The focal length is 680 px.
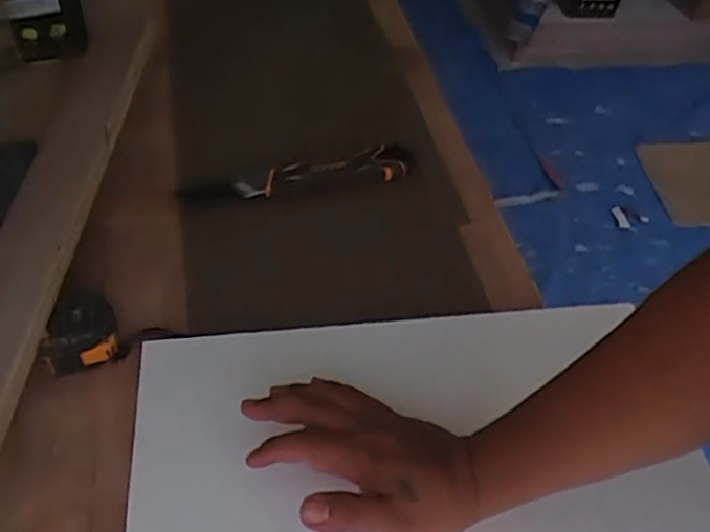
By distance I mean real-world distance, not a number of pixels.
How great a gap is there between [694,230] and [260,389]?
1313 millimetres

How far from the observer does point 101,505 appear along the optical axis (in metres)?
0.482

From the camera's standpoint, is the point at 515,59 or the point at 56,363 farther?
the point at 515,59

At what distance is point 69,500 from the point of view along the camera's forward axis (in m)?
0.490

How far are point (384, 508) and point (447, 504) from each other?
0.040 metres

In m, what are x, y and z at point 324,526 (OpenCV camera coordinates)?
(-0.019, 0.158, 0.414)

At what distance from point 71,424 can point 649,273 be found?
4.305 ft

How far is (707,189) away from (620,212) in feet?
0.811

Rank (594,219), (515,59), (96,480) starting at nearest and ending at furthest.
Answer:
1. (96,480)
2. (594,219)
3. (515,59)

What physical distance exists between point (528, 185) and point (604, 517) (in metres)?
1.113

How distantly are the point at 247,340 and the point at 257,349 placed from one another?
0.011 metres

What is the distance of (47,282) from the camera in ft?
1.810

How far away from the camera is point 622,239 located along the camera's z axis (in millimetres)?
1552

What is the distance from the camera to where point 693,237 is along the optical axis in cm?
154.9

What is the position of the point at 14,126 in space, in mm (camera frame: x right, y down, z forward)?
(-358, -147, 716)

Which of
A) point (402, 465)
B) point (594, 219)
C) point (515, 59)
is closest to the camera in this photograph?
point (402, 465)

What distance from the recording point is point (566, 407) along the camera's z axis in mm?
432

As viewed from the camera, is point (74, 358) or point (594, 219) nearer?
point (74, 358)

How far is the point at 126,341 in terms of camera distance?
0.559 metres

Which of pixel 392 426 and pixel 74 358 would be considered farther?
pixel 74 358

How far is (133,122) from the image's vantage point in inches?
29.69

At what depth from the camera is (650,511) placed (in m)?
0.564

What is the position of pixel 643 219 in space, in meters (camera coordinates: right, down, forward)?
(0.669, -0.108, 1.577)
